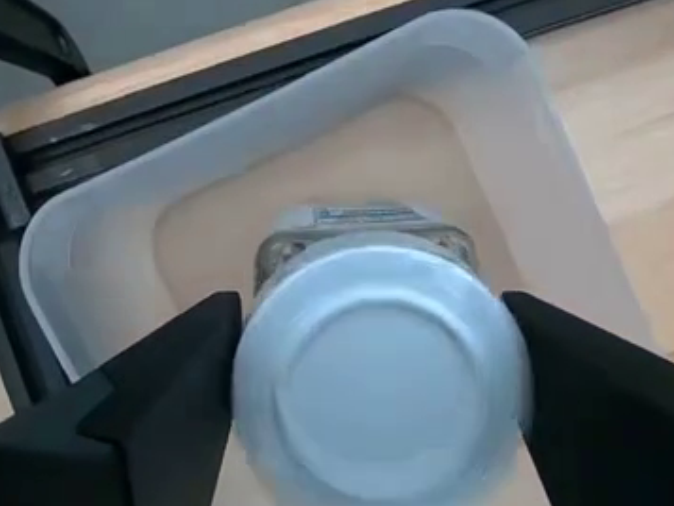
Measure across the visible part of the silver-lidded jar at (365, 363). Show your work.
Physical size ≈ 4.2 cm
Edges: (236, 363), (525, 363)
Size in pixels = 525 − 236 = 289 px
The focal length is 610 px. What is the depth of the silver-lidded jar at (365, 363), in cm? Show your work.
Distance = focal length × physical size / size in pixels = 610 × 4.2 / 289 = 8.9 cm
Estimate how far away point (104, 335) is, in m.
0.193
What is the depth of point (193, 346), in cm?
8.3
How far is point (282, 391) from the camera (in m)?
0.087
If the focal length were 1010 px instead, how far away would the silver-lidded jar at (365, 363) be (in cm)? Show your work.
Distance = focal length × physical size / size in pixels = 1010 × 4.2 / 289 = 14.7 cm
